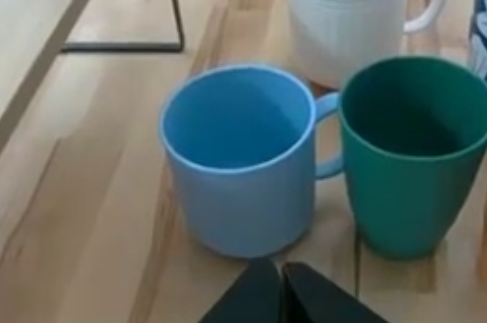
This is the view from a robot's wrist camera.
(1) Hey, can you tell me if the dark green cup at (416, 102) is wider than 10 cm?
a: Yes b: No
Solution: b
(2) From the dark green cup at (416, 102), in which camera directions and by how much does the light blue cup at (241, 117) lie? Left/right, up/down, forward/back please.
a: 10 cm right, 1 cm down and 3 cm forward b: 10 cm left, 1 cm down and 3 cm forward
Solution: b
